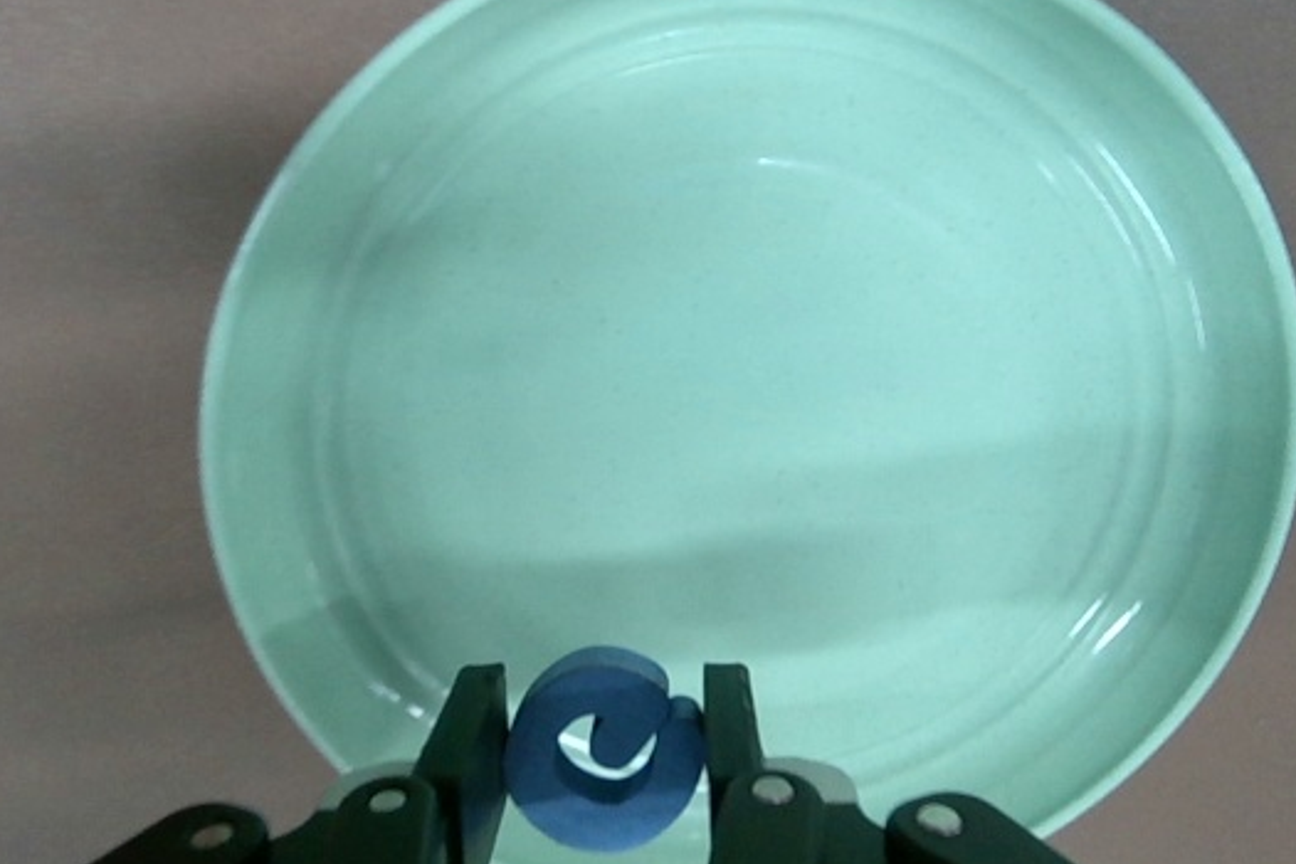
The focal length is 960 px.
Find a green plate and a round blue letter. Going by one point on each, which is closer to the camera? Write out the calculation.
Green plate: pixel (783, 339), depth ≈ 18.5 cm
Round blue letter: pixel (606, 815), depth ≈ 15.0 cm
Comparison: 15.0 < 18.5
Answer: round blue letter
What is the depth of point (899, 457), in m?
0.192
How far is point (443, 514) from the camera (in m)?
0.193
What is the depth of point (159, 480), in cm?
19.5
